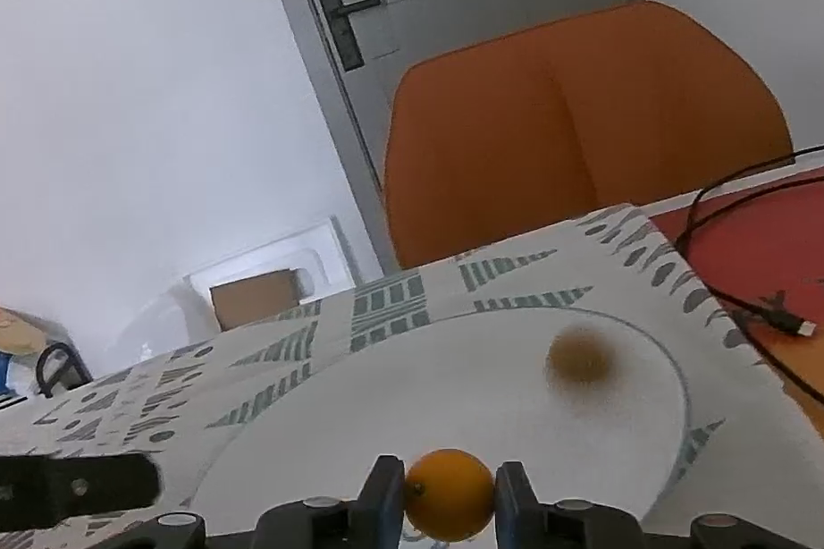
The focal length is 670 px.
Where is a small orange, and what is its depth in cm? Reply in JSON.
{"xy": [449, 494], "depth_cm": 12.5}
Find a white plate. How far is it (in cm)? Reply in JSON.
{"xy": [347, 412], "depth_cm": 32.8}
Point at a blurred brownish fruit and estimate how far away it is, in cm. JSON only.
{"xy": [577, 353], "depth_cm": 29.6}
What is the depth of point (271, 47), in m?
1.581
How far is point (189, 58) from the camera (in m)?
1.571
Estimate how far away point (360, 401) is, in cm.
33.2
